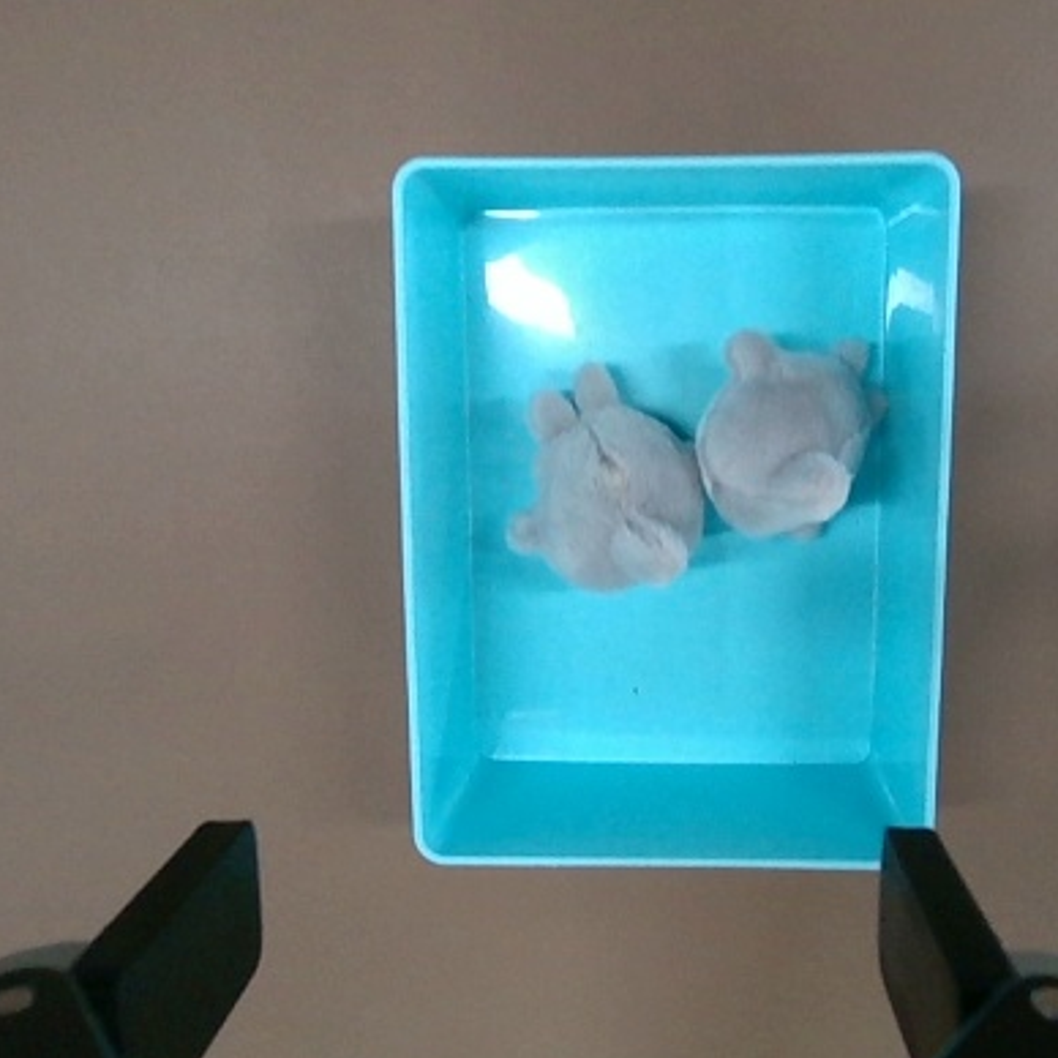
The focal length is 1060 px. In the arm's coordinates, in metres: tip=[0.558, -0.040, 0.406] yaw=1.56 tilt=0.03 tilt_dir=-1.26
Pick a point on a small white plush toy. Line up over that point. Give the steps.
Small white plush toy: pixel (617, 516)
Where the gripper would land: (635, 554)
Gap right in the image ≈ -0.008 m
Gap up in the image ≈ 0.017 m
Image right, in the arm's axes = (cos(yaw), sin(yaw)) = (cos(1.56), sin(1.56)) = (0.011, 1.000)
Image up, in the arm's axes = (-sin(yaw), cos(yaw)) = (-1.000, 0.011)
Move = gap right × image right + gap up × image up = -0.008 × (0.011, 1.000) + 0.017 × (-1.000, 0.011) = (-0.017, -0.008) m
Target = tip + move = (0.558, -0.040) + (-0.017, -0.008) = (0.541, -0.048) m
Distance to move = √((-0.017)² + (-0.008)²) = 0.019 m
Lined up already (within 0.02 m)? 0.019 < 0.02, so yes
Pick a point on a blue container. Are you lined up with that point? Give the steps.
Blue container: pixel (732, 715)
Where the gripper would land: (635, 554)
Gap right in the image ≈ 0.048 m
Gap up in the image ≈ -0.105 m
Image right, in the arm's axes = (cos(yaw), sin(yaw)) = (cos(1.56), sin(1.56)) = (0.011, 1.000)
Image up, in the arm's axes = (-sin(yaw), cos(yaw)) = (-1.000, 0.011)
Move = gap right × image right + gap up × image up = 0.048 × (0.011, 1.000) + (-0.105) × (-1.000, 0.011) = (0.106, 0.047) m
Target = tip + move = (0.558, -0.040) + (0.106, 0.047) = (0.664, 0.007) m
Distance to move = √(0.106² + 0.047²) = 0.116 m
Lined up (within 0.02 m)? 0.116 ≥ 0.02, so no
